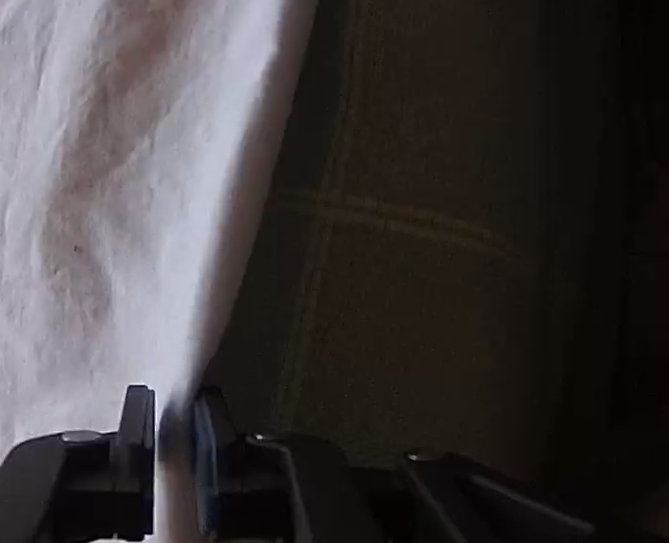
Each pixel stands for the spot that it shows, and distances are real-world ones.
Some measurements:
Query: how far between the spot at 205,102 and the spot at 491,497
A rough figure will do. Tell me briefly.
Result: Best guess: 147 mm.
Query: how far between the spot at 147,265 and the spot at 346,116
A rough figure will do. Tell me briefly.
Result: Best guess: 71 mm.
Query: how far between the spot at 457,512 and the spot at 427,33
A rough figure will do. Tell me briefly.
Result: Best guess: 150 mm.
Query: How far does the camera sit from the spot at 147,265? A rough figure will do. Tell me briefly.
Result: 201 mm.
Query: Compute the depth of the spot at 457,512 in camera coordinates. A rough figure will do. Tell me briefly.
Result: Approximately 83 mm.
